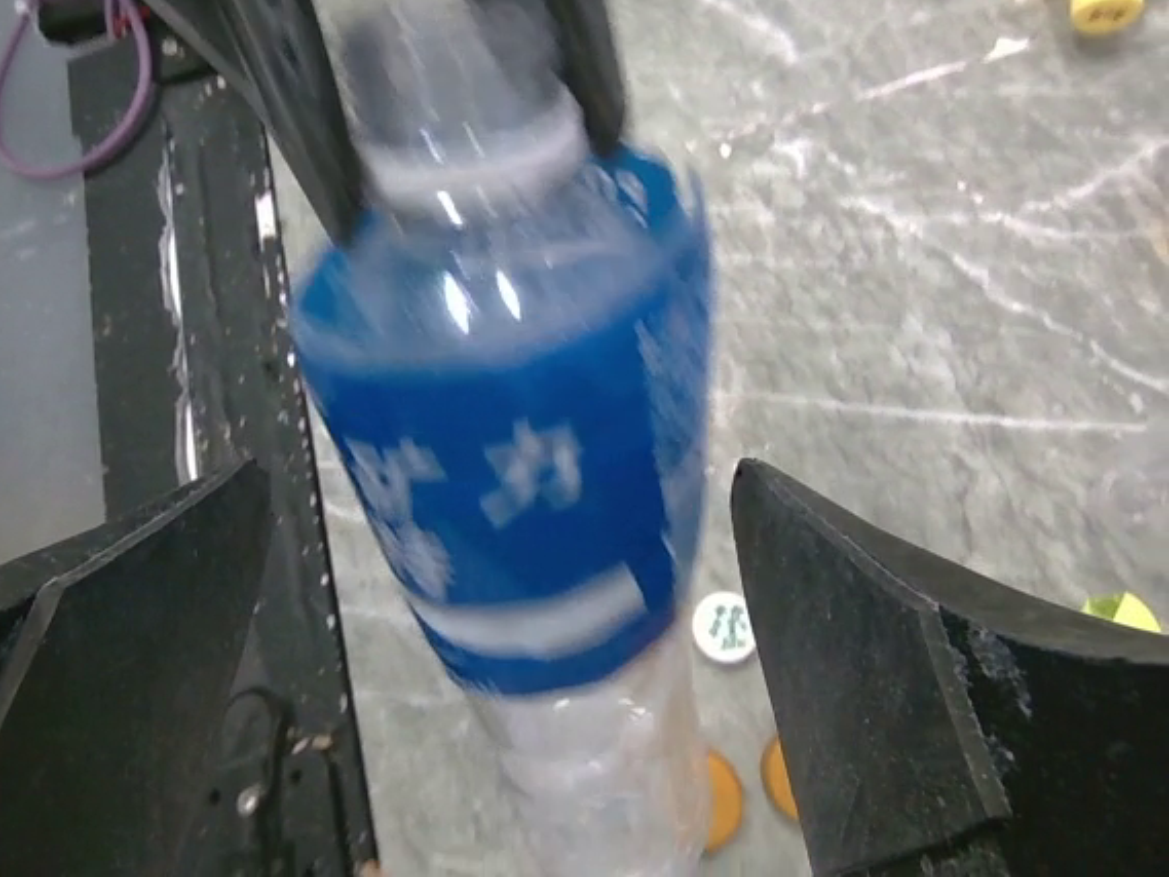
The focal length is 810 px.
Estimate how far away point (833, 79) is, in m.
0.44
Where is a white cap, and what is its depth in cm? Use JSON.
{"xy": [724, 631], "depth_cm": 35.8}
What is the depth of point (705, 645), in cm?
35.5
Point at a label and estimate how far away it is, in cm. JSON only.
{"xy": [533, 487], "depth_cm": 10.2}
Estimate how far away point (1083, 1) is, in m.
0.40
